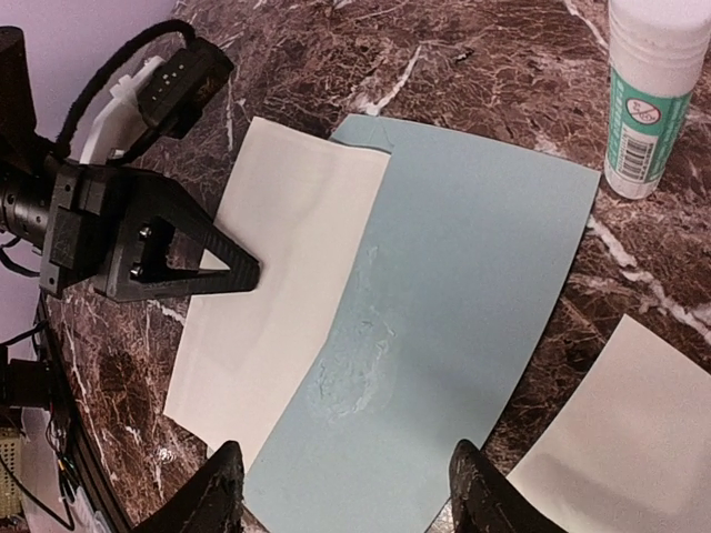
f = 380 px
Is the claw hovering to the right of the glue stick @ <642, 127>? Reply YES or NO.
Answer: NO
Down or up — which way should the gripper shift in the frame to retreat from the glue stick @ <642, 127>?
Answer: down
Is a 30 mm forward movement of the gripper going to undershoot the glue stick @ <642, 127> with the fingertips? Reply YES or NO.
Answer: NO
